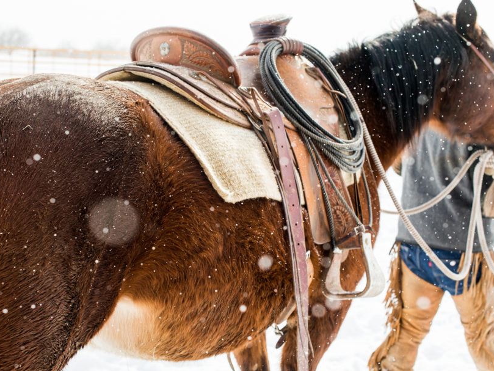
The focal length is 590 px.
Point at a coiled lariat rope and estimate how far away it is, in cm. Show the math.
Position in the image: (310, 128)
Endpoints: (281, 38), (363, 227)
Apparent size = √((363 - 281)² + (227 - 38)²) = 206 px
Real size ≈ 54.4 cm
Distance from the camera = focal length · real size / apparent size = 590 · 54.4 / 206 = 155.8 cm
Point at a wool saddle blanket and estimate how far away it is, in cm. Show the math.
Position in the image: (214, 144)
Endpoints: (110, 80), (280, 200)
Apparent size = √((280 - 110)² + (200 - 80)²) = 208 px
Real size ≈ 46.1 cm
Distance from the camera = focal length · real size / apparent size = 590 · 46.1 / 208 = 130.8 cm
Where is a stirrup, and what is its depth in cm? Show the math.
Position in the image: (369, 272)
Endpoints: (324, 294), (377, 260)
Apparent size = √((377 - 324)² + (294 - 260)²) = 63 px
Real size ≈ 16.3 cm
Distance from the camera = focal length · real size / apparent size = 590 · 16.3 / 63 = 152.7 cm
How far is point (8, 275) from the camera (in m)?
1.08
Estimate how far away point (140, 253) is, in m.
1.21
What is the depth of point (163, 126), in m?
1.24
